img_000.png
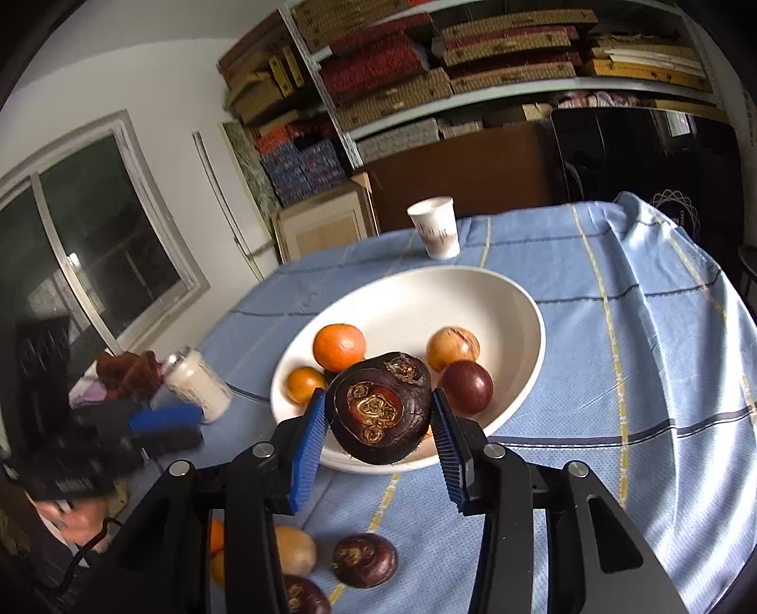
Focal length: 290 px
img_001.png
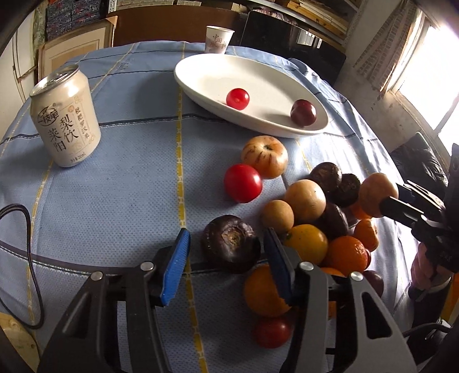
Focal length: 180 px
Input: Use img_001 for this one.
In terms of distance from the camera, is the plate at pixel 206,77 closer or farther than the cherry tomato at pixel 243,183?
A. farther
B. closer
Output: A
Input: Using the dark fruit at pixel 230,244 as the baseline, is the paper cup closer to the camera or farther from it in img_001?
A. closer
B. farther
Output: B
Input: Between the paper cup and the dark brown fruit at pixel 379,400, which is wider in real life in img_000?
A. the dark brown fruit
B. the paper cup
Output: B
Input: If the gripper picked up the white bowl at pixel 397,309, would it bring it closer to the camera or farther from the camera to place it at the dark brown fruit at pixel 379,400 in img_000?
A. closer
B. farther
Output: A
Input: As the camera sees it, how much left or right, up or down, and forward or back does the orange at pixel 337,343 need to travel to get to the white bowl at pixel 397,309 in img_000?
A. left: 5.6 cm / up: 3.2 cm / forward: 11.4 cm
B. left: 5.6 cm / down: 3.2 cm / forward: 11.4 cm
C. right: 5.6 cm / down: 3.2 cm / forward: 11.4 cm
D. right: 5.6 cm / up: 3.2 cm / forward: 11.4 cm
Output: D
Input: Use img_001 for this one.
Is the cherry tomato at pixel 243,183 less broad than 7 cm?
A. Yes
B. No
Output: A
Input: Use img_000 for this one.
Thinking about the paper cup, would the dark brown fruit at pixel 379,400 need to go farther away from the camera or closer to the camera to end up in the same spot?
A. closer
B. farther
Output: B
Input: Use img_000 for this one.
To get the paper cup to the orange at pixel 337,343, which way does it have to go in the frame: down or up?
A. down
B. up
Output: A
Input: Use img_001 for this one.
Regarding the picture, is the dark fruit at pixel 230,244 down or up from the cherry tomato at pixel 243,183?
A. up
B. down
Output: B
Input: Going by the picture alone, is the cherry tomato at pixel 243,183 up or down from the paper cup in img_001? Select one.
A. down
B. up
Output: A
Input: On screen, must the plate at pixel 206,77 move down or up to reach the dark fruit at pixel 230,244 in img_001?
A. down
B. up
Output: A
